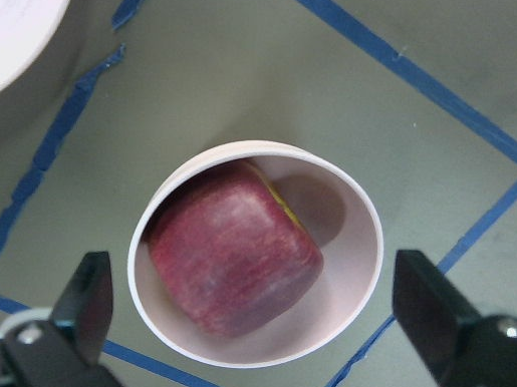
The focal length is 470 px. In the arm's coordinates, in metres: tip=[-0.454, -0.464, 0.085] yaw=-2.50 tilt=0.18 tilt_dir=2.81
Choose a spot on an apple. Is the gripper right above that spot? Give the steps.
Apple: pixel (234, 256)
Going straight down, the gripper lands at: (233, 198)
Offset right in the image: about -0.001 m
Offset up in the image: about -0.023 m
Image right, in the arm's axes = (cos(yaw), sin(yaw)) = (cos(-2.50), sin(-2.50)) = (-0.801, -0.598)
Image up, in the arm's axes = (-sin(yaw), cos(yaw)) = (0.598, -0.801)
Move = offset right * image right + offset up * image up = -0.001 * (-0.801, -0.598) + (-0.023) * (0.598, -0.801) = (-0.013, 0.019) m
New position = tip + move = (-0.454, -0.464) + (-0.013, 0.019) = (-0.467, -0.445) m
Length of the move = sqrt((-0.013)^2 + 0.019^2) = 0.023 m
Lined up (within 0.02 m)? 0.023 >= 0.02, so no
